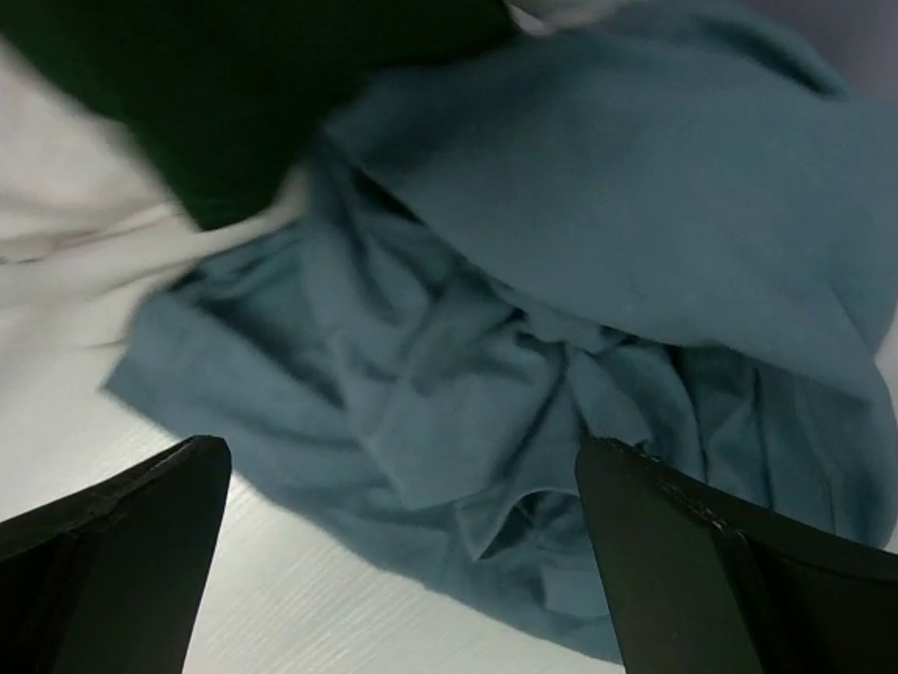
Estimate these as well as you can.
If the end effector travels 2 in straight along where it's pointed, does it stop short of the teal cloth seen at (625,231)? Yes.
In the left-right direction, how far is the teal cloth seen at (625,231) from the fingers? For the teal cloth seen at (625,231): 7 cm to the right.
